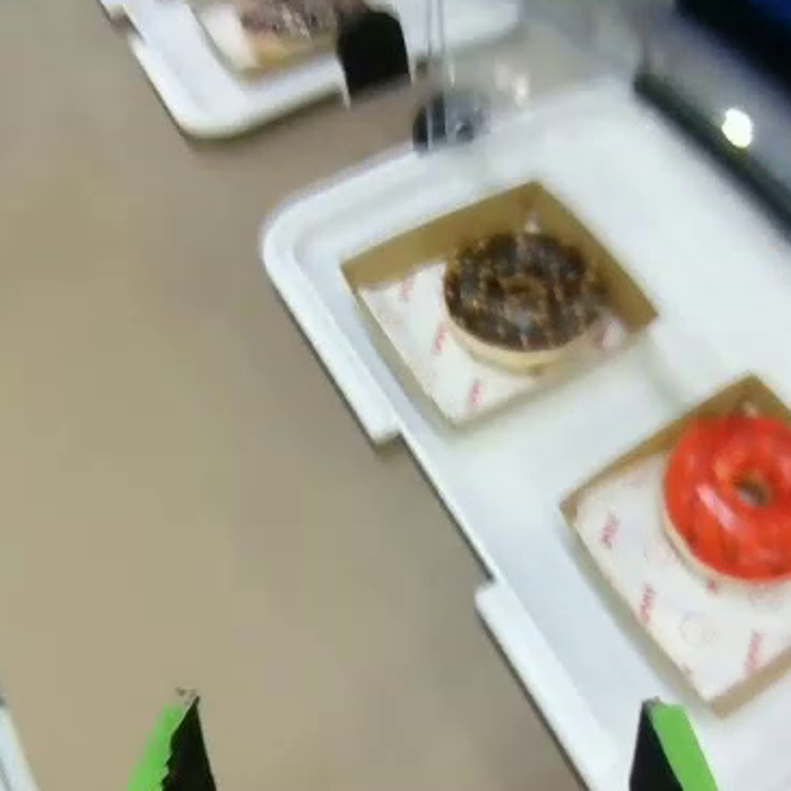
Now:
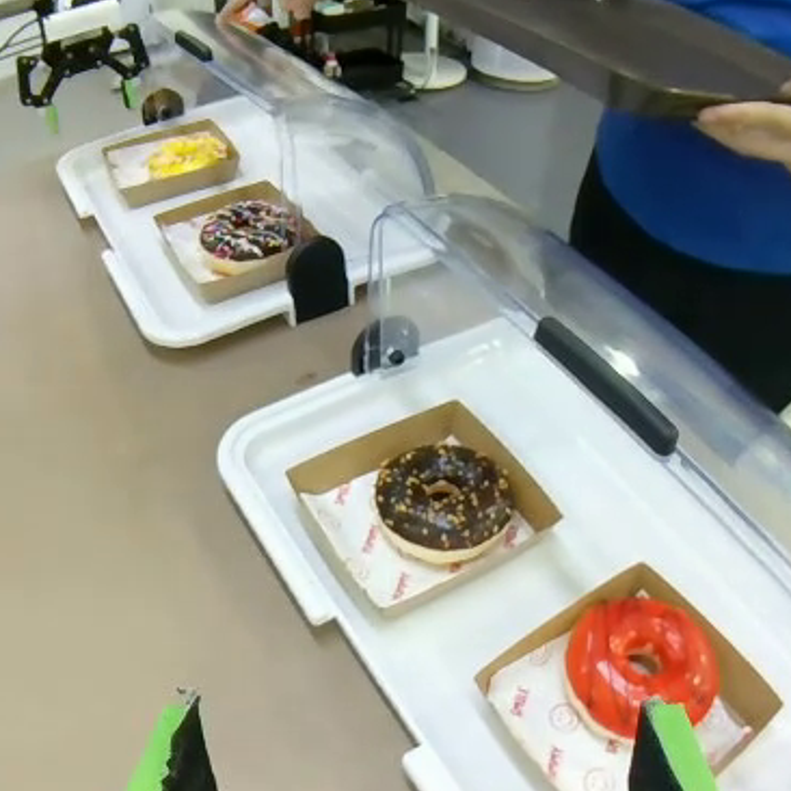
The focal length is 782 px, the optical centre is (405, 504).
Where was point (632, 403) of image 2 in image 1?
[754, 178]
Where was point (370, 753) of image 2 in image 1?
[439, 589]
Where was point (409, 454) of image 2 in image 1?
[482, 243]
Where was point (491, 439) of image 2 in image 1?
[577, 225]
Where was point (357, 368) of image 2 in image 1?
[420, 145]
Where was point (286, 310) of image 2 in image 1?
[338, 91]
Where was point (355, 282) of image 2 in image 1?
[416, 57]
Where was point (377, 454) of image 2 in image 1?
[444, 243]
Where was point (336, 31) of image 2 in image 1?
out of view
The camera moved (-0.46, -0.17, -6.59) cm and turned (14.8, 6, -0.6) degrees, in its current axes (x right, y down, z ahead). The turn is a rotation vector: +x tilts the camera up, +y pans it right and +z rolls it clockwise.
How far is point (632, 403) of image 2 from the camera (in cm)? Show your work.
Match in image 1: (754, 178)
Lens distortion: too large to triangulate
Depth by eye ≈ 33.8 cm
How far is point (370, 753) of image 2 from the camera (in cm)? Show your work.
Match in image 1: (439, 589)
Lens distortion: too large to triangulate
Depth by eye ≈ 44.2 cm
